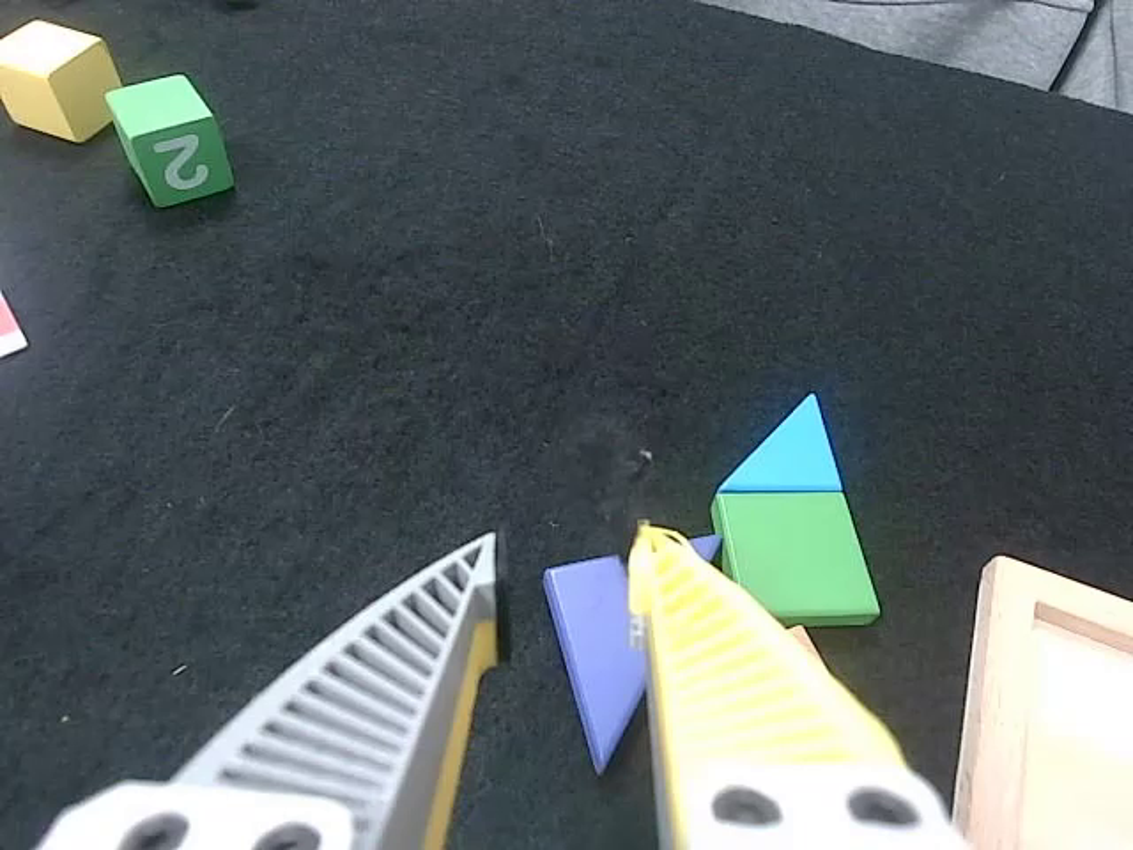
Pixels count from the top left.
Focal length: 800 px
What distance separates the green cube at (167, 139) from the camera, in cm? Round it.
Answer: It's about 26 cm away.
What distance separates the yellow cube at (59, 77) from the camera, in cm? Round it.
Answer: It's about 27 cm away.
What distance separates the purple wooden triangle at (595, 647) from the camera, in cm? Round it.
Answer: It's about 18 cm away.
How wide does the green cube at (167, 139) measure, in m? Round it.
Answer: I'd say 0.03 m.
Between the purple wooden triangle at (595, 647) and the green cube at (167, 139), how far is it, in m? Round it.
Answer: They're about 0.20 m apart.
